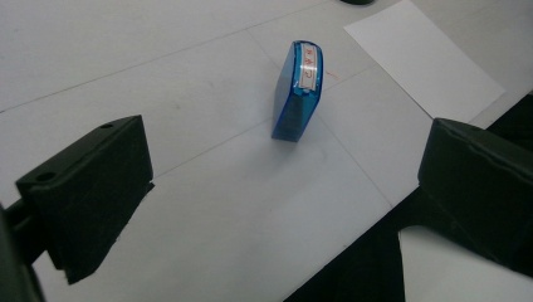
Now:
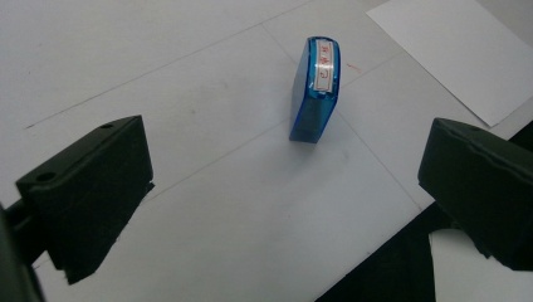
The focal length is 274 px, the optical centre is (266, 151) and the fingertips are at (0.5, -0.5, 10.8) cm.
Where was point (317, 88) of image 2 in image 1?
[302, 86]
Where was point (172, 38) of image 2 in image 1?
[159, 35]
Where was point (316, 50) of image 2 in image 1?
[301, 53]
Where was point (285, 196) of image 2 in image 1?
[267, 192]
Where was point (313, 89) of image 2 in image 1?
[298, 87]
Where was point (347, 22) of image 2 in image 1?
[327, 34]
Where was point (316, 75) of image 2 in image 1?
[301, 75]
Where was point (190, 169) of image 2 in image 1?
[173, 162]
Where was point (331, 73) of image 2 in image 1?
[314, 74]
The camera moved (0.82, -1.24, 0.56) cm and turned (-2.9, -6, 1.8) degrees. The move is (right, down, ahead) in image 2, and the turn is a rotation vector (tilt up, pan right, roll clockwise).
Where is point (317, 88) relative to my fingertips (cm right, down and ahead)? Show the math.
In image 1: (302, 86)
Lens distortion: small
Corrected for the turn = (302, 86) rotated by (2.9, 6, -1.8) degrees = (330, 68)
Parallax in y = 68 - 88 = -20 px
Pixels from centre = 68 - 151 = -83 px
Depth = (focal length × move down - pixels from centre × move ahead) / parallax = (274 × (-1.24) - (-83) × 0.56) / (-20) = (-339.76 - (-46.48)) / (-20) = -293.28 / (-20) = 14.7 cm
Right of the camera = (x - centre x) × depth / focal length = (317 - 266) × 14.7 / 274 = 2.7 cm
Down from the camera = (y - centre y) × depth / focal length = (88 - 151) × 14.7 / 274 = -3.4 cm
Offset = (right, down, depth) - fingertips = (2.7, -3.4, 14.7) - (0.5, -0.5, 10.8) = (2.2, -2.9, 3.9) cm
Between the fingers? no
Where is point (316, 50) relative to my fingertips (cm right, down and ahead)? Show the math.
In image 1: (301, 53)
Lens distortion: small
Corrected for the turn = (301, 53) rotated by (2.9, 6, -1.8) degrees = (328, 33)
Parallax in y = 33 - 50 = -17 px
Pixels from centre = 33 - 151 = -118 px
Depth = (focal length × move down - pixels from centre × move ahead) / parallax = (274 × (-1.24) - (-118) × 0.56) / (-17) = (-339.76 - (-66.08)) / (-17) = -273.68 / (-17) = 16.1 cm
Right of the camera = (x - centre x) × depth / focal length = (316 - 266) × 16.1 / 274 = 2.9 cm
Down from the camera = (y - centre y) × depth / focal length = (50 - 151) × 16.1 / 274 = -5.9 cm
Offset = (right, down, depth) - fingertips = (2.9, -5.9, 16.1) - (0.5, -0.5, 10.8) = (2.4, -5.4, 5.3) cm
Between the fingers? no
